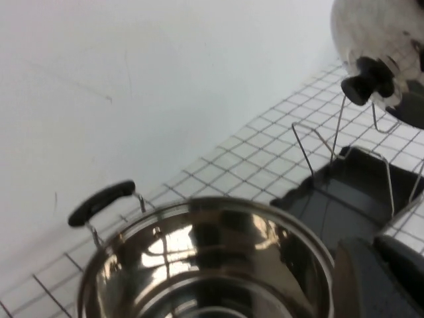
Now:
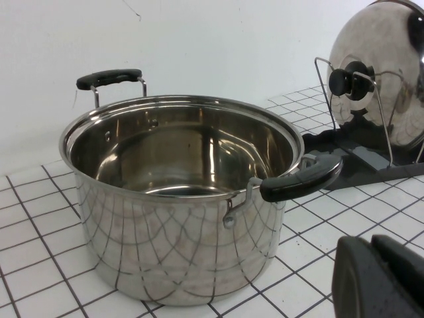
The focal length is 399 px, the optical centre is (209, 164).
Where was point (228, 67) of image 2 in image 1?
[206, 108]
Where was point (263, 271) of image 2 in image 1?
out of view
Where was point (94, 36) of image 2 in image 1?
[66, 135]
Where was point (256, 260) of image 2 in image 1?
out of view
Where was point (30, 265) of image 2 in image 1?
out of view
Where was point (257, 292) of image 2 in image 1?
out of view
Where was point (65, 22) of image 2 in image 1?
[33, 135]
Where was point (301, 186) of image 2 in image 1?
out of view
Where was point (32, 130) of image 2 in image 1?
[21, 250]
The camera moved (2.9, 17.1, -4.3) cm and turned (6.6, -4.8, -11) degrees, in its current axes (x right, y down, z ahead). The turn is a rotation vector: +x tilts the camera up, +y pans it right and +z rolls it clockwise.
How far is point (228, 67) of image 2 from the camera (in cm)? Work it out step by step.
In image 1: (206, 108)
Lens distortion: small
Corrected for the turn = (206, 108) rotated by (-6.6, 4.8, 11) degrees = (246, 158)
Disparity in y = 158 − 67 = 91 px
Pixels from centre = 158 − 164 = -6 px
Depth = (focal length × move down − pixels from centre × move ahead) ÷ disparity = (399 × 17.1 − (-6) × (-4.3)) ÷ 91 = (6822.9 − 25.8) ÷ 91 = 6797.1 ÷ 91 = 74.7 cm
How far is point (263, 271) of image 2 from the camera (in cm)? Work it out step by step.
In image 1: out of view, so can't triangulate
Depth ≈ 39.7 cm
